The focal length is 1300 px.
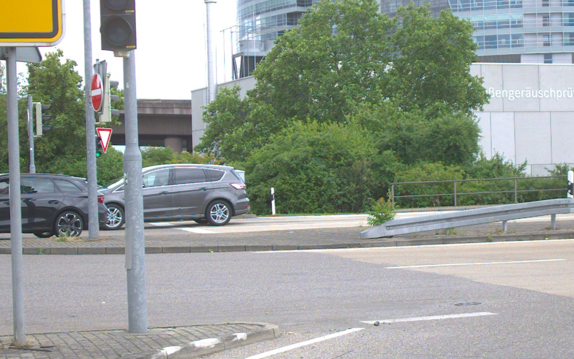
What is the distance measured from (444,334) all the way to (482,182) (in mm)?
39665

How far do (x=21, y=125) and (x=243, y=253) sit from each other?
35.1 meters

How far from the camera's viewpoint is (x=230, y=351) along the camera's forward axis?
10.6 meters

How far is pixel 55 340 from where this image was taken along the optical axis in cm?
1106

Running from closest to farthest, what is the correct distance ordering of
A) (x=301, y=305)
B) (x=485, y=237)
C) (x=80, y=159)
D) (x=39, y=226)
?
1. (x=301, y=305)
2. (x=485, y=237)
3. (x=39, y=226)
4. (x=80, y=159)

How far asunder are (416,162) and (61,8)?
43909 millimetres

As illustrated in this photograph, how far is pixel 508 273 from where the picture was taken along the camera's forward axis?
60.7 ft

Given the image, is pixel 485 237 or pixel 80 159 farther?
pixel 80 159

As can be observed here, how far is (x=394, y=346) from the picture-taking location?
11.2m

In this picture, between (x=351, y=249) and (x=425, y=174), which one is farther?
(x=425, y=174)

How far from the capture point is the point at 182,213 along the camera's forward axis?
3377 cm

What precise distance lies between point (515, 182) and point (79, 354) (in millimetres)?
42574

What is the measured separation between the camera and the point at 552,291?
1583cm

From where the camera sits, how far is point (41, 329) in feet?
42.2

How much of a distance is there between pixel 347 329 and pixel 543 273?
663 cm

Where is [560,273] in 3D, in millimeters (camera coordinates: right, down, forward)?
(3864, 1327, 18304)

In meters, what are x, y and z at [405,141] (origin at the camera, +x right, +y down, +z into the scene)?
(4.87, -1.55, 53.44)

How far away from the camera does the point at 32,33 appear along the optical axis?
1025 cm

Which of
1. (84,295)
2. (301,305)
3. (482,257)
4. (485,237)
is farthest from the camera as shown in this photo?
(485,237)

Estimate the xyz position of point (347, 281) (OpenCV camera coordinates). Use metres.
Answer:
(0.83, 1.37, 17.66)

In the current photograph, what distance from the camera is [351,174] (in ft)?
168

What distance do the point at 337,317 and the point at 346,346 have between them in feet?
7.41

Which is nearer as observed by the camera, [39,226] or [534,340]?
[534,340]
